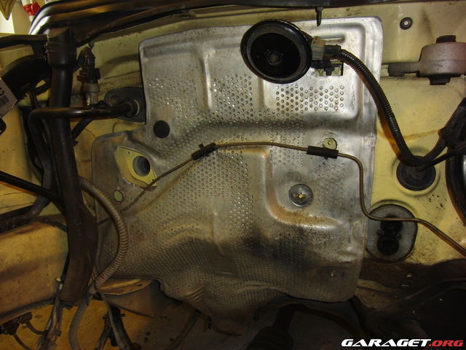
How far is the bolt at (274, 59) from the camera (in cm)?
47.0
